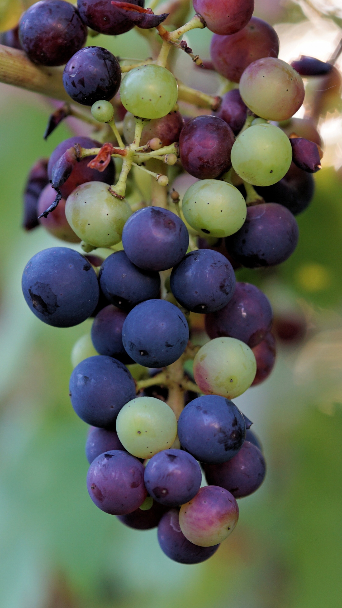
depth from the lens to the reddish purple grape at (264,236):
0.129 metres
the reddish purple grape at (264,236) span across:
0.014 metres
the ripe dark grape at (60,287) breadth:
0.016 metres
